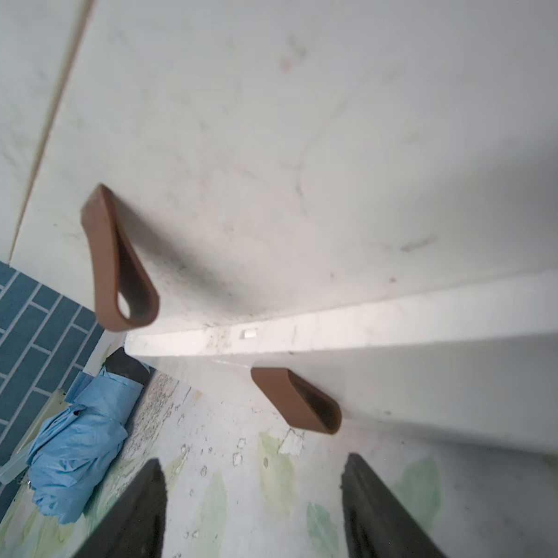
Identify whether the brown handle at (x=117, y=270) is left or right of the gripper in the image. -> left
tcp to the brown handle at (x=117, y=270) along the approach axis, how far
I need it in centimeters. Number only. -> 0.7
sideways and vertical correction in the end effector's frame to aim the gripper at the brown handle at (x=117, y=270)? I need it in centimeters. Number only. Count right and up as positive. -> -3.2, 5.8
